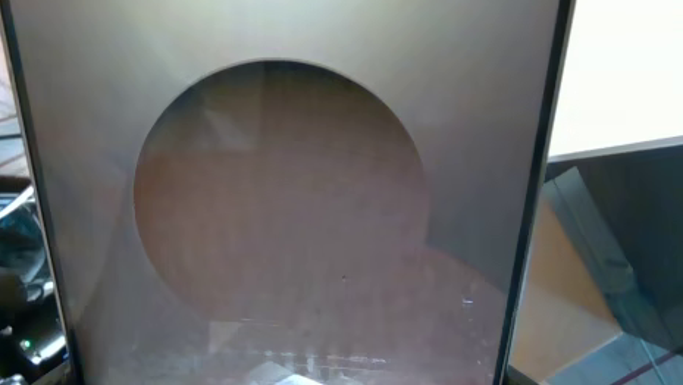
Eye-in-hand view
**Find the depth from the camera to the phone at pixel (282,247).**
The depth is 78 millimetres.

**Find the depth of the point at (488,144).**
The depth is 75 millimetres.

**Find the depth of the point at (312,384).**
The depth is 86 millimetres.

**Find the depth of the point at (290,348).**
The depth is 83 millimetres.

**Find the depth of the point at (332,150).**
The depth is 74 millimetres.

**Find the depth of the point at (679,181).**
The depth is 727 millimetres.

